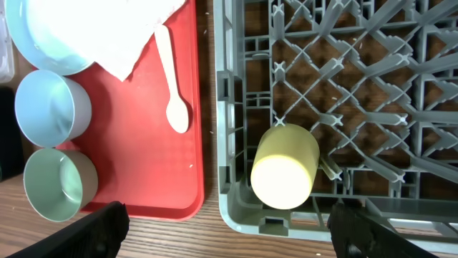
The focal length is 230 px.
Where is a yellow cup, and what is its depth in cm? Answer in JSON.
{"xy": [284, 166], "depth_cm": 21.2}
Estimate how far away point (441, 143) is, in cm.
25.4
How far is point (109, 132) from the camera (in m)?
0.383
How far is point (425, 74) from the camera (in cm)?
25.8
